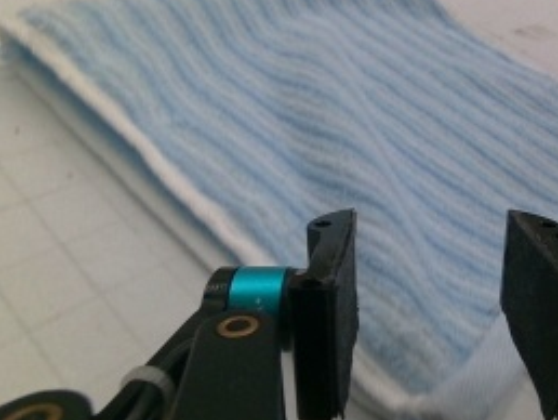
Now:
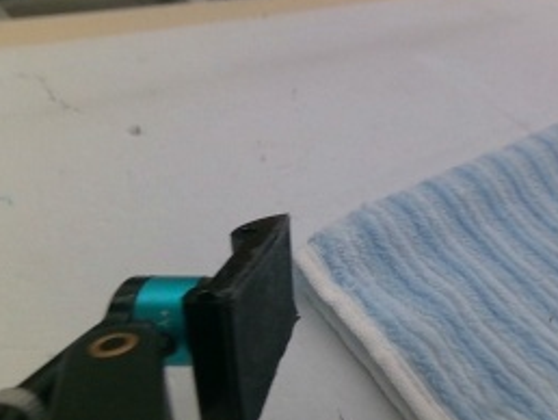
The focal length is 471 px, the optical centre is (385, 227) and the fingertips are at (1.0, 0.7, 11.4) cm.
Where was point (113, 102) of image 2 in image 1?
out of view
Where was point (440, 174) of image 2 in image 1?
out of view
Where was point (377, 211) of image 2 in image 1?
[105, 5]
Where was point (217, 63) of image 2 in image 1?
out of view
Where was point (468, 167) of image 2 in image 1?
out of view
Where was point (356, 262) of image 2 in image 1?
[96, 51]
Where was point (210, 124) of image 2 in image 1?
out of view
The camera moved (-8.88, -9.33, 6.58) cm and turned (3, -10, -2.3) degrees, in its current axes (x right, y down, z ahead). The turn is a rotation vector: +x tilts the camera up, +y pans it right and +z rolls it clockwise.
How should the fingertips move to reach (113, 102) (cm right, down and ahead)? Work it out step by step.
Match in image 1: out of view, so can't triangulate
Depth by eye ≈ 22.3 cm
Right of the camera = (x - centre x) * depth / focal length = (113 - 385) * 22.3 / 471 = -12.9 cm
Down from the camera = (y - centre y) * depth / focal length = (102 - 227) * 22.3 / 471 = -5.9 cm
Offset = (right, down, depth) - fingertips = (-12.9, -5.9, 22.3) - (1.0, 0.7, 11.4) = (-13.9, -6.6, 10.9) cm
Between the fingers? no
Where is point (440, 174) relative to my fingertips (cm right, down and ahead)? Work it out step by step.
Match in image 1: out of view, so can't triangulate
Depth by eye ≈ 21.2 cm
Right of the camera = (x - centre x) * depth / focal length = (440 - 385) * 21.2 / 471 = 2.5 cm
Down from the camera = (y - centre y) * depth / focal length = (174 - 227) * 21.2 / 471 = -2.4 cm
Offset = (right, down, depth) - fingertips = (2.5, -2.4, 21.2) - (1.0, 0.7, 11.4) = (1.5, -3.1, 9.8) cm
Between the fingers? no
